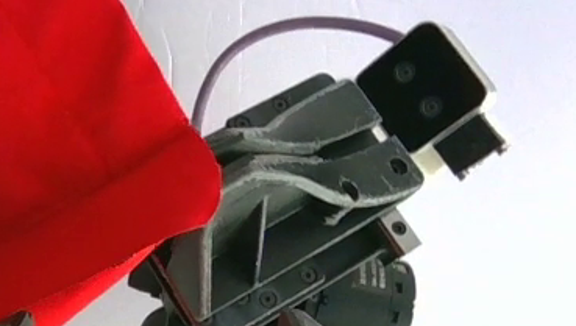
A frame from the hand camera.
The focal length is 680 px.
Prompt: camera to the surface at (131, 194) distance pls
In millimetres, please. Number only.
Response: 150

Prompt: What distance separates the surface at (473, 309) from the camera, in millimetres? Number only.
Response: 763

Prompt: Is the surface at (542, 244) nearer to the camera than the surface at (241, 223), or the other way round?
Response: surface at (241, 223)

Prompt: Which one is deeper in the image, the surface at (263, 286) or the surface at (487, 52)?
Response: surface at (487, 52)

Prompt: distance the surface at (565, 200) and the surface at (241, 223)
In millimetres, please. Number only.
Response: 602

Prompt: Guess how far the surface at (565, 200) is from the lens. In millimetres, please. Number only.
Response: 739

